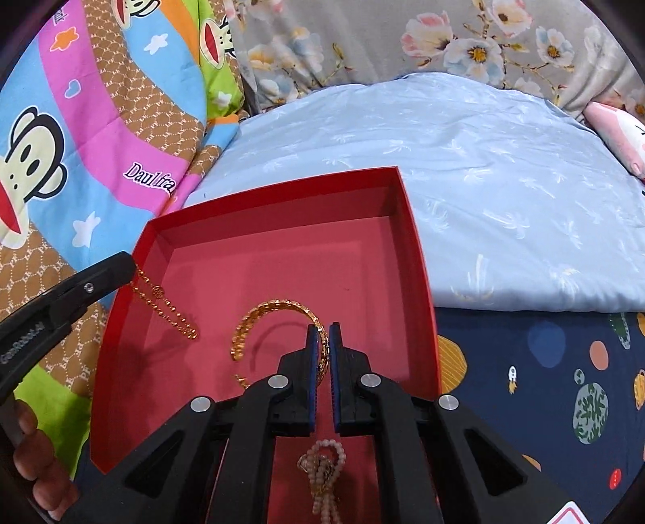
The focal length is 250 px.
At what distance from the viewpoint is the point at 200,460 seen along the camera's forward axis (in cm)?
4.6

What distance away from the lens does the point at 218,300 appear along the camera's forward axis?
193mm

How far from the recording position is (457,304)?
16.3cm

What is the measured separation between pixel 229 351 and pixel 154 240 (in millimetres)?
148

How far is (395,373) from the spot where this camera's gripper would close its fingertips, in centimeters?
4.9

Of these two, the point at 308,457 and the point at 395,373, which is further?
the point at 395,373

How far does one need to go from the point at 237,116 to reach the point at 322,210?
0.57 meters

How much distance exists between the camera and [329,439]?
0.12 meters

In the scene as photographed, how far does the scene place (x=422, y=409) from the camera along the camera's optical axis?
0.07 m

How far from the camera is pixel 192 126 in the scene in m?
0.38

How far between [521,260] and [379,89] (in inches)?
29.04

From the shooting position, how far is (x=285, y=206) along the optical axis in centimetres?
19.4

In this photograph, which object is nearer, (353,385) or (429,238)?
(353,385)

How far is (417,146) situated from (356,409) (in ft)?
1.15

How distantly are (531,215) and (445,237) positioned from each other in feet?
0.38

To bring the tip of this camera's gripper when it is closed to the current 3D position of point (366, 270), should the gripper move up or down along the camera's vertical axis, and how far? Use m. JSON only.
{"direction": "up", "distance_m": 0.037}

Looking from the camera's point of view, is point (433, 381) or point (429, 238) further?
point (429, 238)

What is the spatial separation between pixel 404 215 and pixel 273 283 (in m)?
0.11

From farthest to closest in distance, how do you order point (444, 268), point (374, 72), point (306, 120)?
point (374, 72)
point (306, 120)
point (444, 268)

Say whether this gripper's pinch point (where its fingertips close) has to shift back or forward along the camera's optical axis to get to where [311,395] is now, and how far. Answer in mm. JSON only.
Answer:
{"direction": "back", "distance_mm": 54}

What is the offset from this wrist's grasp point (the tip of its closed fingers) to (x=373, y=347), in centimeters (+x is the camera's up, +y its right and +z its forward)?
(-1.1, 2.9, 1.9)

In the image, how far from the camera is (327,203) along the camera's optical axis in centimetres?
18.9

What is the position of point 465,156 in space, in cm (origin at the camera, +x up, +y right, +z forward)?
(15.7, 19.3, 27.5)

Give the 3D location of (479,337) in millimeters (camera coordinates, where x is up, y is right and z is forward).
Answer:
(-49, 116, 155)

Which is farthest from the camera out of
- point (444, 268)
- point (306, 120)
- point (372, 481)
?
point (306, 120)

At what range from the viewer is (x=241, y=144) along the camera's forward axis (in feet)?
1.55

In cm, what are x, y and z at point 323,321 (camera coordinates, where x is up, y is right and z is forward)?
(-3.3, -0.1, 16.5)
